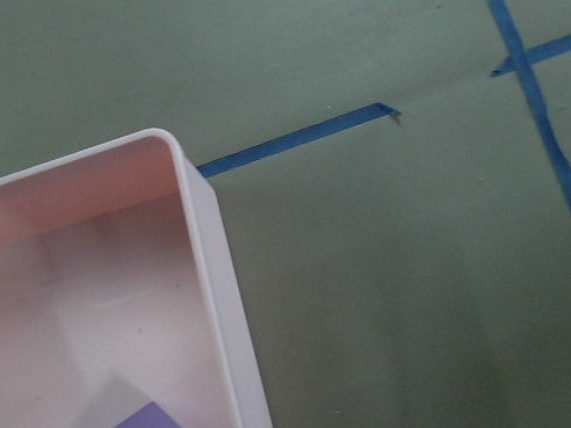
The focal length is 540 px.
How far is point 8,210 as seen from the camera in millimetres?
313

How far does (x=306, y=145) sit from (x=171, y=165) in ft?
0.310

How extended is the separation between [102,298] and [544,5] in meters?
0.347

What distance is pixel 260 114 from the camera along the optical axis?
363 mm

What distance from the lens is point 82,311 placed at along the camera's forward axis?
361mm

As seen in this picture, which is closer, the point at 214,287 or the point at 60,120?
the point at 214,287

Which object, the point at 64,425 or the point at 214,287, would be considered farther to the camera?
the point at 64,425

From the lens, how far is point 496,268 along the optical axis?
0.336 m

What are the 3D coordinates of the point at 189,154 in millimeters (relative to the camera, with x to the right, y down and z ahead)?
(-66, -41, 366)

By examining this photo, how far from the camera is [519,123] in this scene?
34.3 cm

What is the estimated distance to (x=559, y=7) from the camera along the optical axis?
0.347m

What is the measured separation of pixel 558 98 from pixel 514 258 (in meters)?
0.104

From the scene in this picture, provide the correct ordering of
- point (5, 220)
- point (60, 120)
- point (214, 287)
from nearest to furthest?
point (214, 287), point (5, 220), point (60, 120)

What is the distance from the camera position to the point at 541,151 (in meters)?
0.340

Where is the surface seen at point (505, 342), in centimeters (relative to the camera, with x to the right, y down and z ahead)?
(13.2, 7.7, 33.1)

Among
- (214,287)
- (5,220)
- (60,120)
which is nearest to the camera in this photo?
(214,287)

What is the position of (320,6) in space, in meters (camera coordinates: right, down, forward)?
(0.024, -0.142, 0.366)

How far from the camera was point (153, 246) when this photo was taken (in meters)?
0.359

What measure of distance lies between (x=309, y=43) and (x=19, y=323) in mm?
280

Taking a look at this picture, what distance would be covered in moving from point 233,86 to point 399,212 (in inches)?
5.54

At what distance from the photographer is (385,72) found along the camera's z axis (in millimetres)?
356

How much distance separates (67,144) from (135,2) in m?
0.114

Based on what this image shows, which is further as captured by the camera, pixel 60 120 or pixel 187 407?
pixel 60 120
